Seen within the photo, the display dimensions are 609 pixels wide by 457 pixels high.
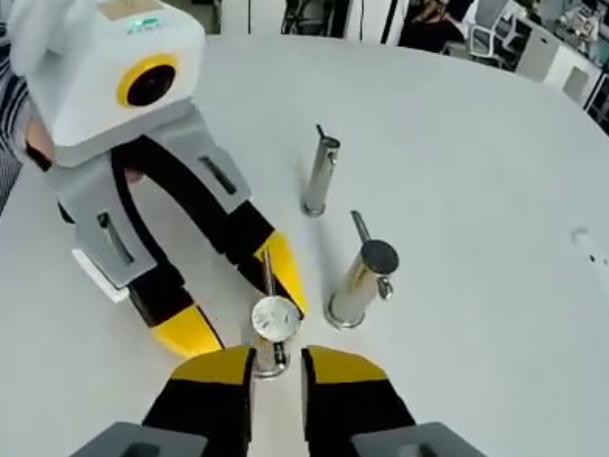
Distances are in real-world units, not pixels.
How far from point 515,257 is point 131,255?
0.970 feet

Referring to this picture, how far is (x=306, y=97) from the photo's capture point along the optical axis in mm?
355

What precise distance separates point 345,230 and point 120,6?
20.2cm

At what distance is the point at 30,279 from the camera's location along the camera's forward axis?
16.8 cm

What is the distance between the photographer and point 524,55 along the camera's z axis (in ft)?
7.962

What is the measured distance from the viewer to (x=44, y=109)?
0.090 m

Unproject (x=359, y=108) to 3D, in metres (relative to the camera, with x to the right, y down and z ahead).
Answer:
(0.066, -0.136, 0.357)

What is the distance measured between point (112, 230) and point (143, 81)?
0.213ft

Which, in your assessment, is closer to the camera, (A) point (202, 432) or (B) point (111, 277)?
(A) point (202, 432)

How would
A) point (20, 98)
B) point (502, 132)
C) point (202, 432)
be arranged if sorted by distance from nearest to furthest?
1. point (202, 432)
2. point (20, 98)
3. point (502, 132)

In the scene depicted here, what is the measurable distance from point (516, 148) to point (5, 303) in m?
0.574

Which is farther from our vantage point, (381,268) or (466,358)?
(466,358)

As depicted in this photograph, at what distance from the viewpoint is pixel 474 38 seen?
192.4cm

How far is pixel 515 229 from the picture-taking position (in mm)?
278

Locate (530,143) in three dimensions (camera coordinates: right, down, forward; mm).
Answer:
(348, -117, 402)

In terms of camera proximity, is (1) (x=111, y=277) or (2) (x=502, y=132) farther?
(2) (x=502, y=132)

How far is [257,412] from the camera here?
156mm

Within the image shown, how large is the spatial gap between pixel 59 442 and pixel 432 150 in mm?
400

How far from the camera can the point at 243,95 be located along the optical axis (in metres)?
0.338

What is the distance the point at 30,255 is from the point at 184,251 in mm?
122

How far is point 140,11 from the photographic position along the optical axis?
0.284 ft

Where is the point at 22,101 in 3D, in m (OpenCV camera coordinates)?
(-0.145, -0.064, 0.115)

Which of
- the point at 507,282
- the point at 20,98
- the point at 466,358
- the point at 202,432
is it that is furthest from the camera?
the point at 507,282
